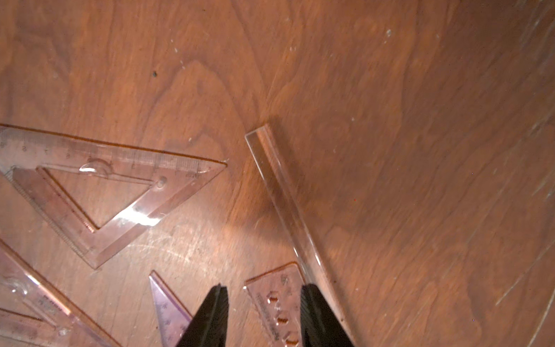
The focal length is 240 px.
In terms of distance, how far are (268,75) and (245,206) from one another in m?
0.06

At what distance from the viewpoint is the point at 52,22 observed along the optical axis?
0.311 feet

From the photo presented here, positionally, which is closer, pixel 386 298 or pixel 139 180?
pixel 139 180

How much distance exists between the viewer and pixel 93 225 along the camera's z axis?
0.12 meters

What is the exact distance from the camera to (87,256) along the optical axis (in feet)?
0.39

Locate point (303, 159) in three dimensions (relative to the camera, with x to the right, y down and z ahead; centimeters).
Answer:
(1.2, -0.7, 11.7)

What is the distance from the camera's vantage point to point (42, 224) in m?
0.11

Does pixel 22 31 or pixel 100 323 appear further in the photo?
pixel 100 323

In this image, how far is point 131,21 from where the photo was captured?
0.319ft

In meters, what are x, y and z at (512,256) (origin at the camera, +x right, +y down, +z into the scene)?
(0.132, 0.044, 0.139)

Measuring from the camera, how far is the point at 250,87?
0.351 feet

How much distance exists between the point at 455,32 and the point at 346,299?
13.5 centimetres

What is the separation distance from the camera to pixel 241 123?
0.362 feet

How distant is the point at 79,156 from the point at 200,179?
0.06 meters

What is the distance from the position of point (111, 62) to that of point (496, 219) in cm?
20.5

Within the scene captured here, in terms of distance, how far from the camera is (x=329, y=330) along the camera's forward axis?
72mm

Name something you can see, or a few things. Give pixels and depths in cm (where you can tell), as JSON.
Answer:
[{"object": "purple set square", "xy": [168, 305], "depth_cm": 12.9}, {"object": "thicker clear bar ruler", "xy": [281, 196]}]

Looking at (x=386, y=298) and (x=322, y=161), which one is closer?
(x=322, y=161)
